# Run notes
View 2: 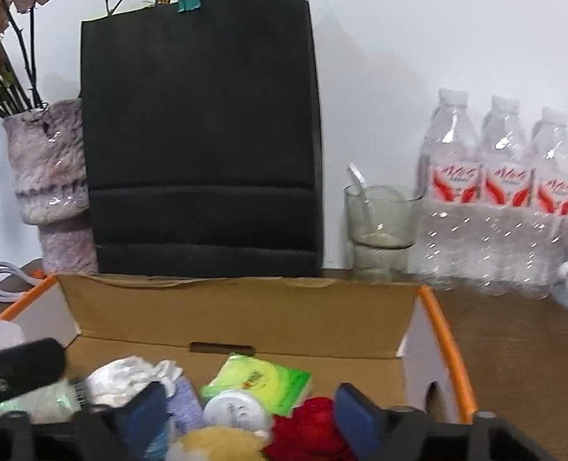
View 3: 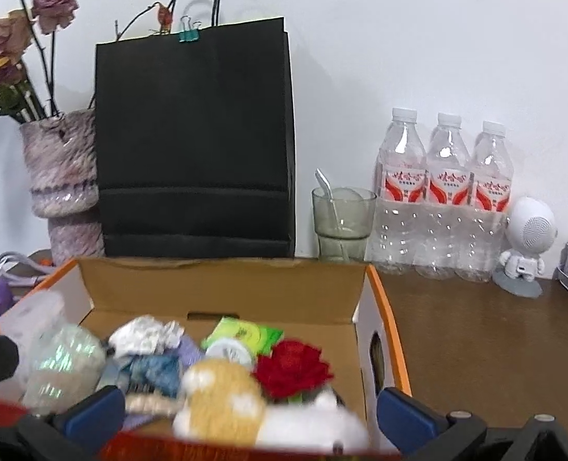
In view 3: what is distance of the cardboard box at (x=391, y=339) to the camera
10.2 in.
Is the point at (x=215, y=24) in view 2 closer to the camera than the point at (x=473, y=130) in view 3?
Yes.
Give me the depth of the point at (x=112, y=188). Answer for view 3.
18.4 in.
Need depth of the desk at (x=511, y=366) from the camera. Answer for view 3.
12.9 in.
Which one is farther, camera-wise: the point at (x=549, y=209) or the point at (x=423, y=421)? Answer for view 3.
The point at (x=549, y=209).
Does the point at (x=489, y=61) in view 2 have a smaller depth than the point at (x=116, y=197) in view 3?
Yes.
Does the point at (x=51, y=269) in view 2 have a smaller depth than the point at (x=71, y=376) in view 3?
No.
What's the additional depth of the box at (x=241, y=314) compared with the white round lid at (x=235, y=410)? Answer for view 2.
3.7 in.
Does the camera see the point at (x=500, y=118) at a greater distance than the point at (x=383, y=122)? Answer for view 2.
No.
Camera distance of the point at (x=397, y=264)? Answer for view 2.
16.0 in.
